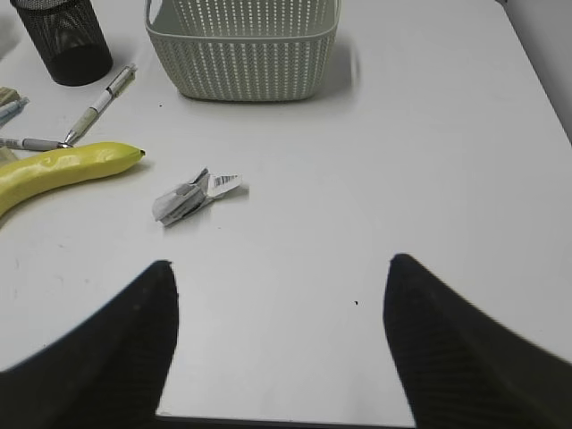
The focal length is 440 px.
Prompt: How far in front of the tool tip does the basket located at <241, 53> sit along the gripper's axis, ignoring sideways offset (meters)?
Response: 0.374

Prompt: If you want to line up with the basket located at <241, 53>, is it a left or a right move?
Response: left

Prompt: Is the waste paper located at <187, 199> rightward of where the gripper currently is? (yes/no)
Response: no

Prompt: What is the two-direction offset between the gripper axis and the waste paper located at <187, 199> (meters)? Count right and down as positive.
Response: (-0.083, 0.093)

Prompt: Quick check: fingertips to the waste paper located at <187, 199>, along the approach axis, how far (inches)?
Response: 10.4

